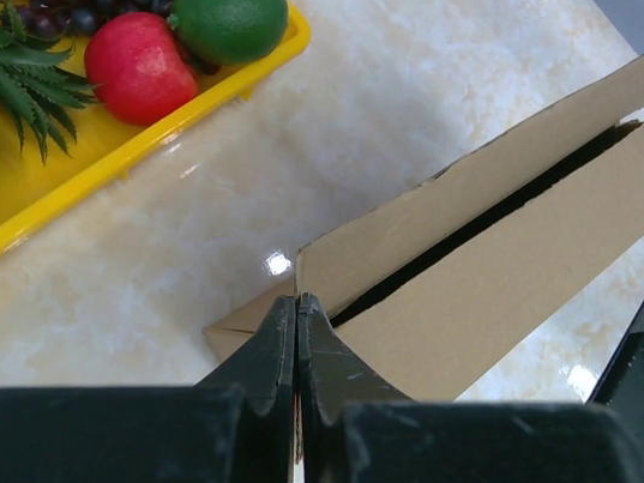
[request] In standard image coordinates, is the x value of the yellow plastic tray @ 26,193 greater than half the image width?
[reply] no
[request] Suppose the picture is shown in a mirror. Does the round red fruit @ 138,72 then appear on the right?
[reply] yes
